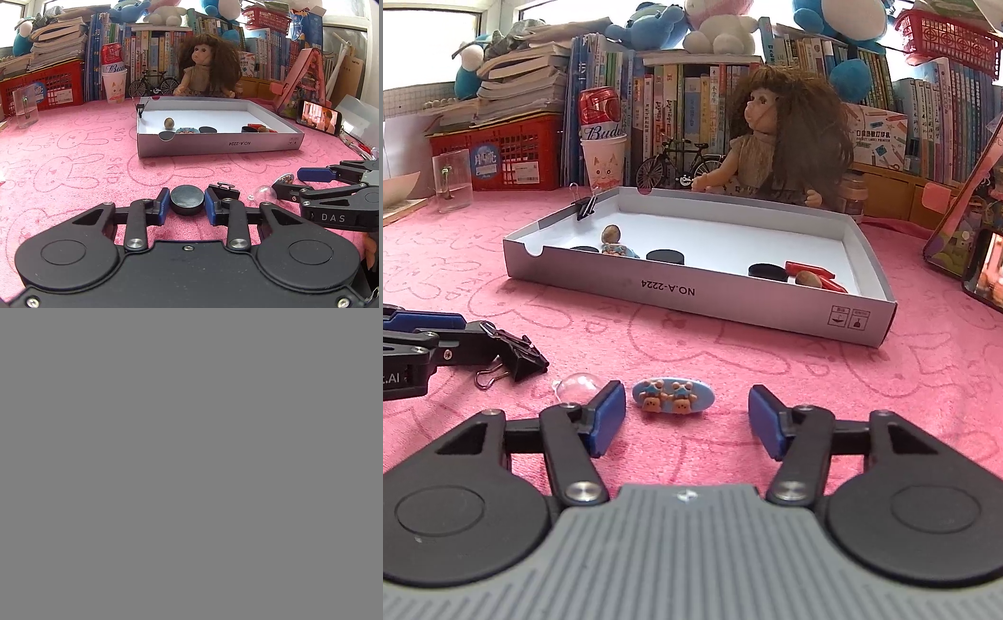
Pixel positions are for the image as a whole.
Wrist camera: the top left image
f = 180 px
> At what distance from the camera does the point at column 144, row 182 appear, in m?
The depth is 0.195 m.
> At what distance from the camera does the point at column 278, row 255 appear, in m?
The depth is 0.048 m.
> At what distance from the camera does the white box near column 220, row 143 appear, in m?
The depth is 0.252 m.
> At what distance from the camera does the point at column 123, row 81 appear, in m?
The depth is 0.465 m.
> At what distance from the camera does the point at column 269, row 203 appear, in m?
The depth is 0.094 m.
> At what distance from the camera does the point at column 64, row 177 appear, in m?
The depth is 0.183 m.
